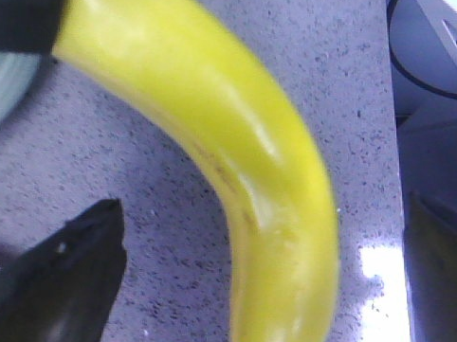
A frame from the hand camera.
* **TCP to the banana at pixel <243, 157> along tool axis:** 3 centimeters.
